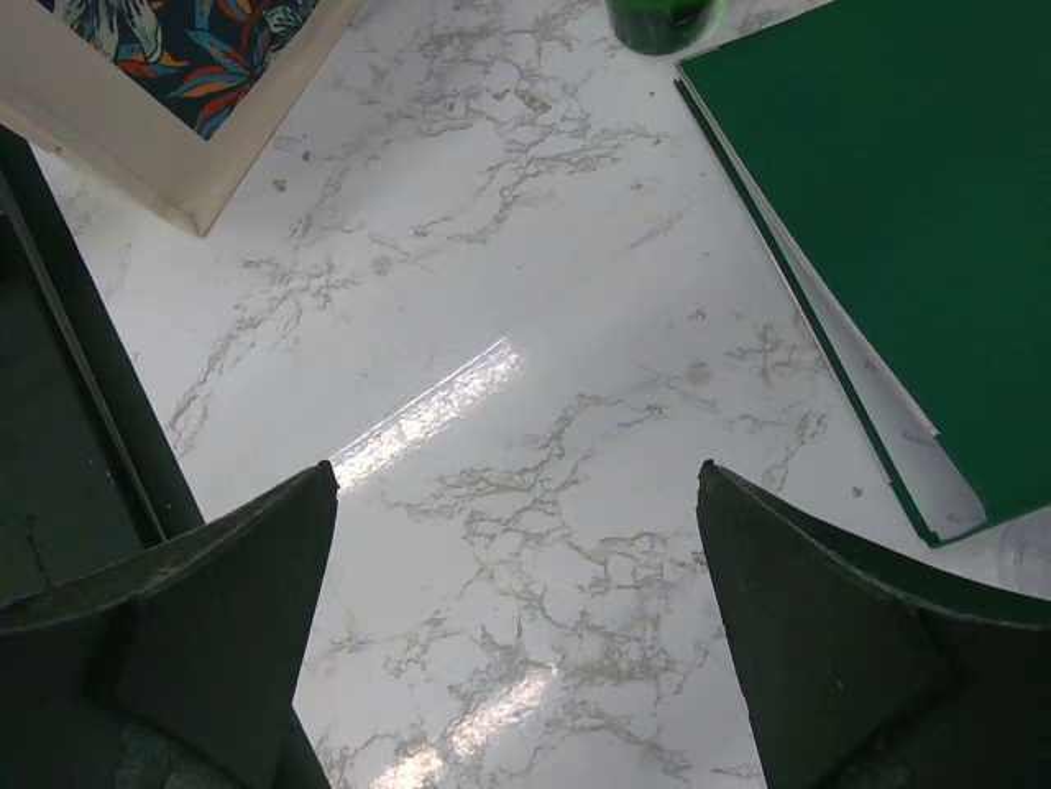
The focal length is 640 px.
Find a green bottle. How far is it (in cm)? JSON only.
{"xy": [647, 25], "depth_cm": 35.6}
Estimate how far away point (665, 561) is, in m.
0.326
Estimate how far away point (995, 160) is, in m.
0.294
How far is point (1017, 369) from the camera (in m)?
0.253
